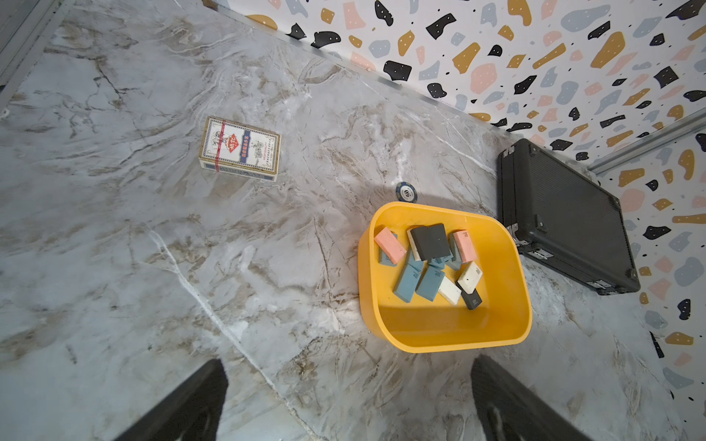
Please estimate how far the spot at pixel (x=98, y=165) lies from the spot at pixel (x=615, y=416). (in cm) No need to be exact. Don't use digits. eighty-three centimetres
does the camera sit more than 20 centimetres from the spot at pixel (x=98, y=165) yep
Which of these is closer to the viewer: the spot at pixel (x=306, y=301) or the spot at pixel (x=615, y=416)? the spot at pixel (x=306, y=301)
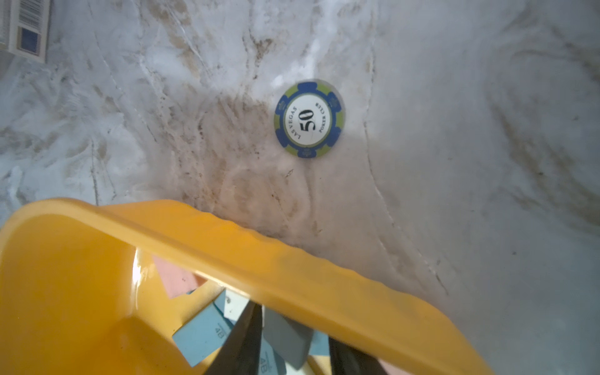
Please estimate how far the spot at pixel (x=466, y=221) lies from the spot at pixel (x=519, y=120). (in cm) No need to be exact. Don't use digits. five centimetres
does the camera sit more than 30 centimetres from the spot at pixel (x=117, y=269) nope
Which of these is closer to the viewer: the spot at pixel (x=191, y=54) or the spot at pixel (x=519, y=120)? the spot at pixel (x=519, y=120)
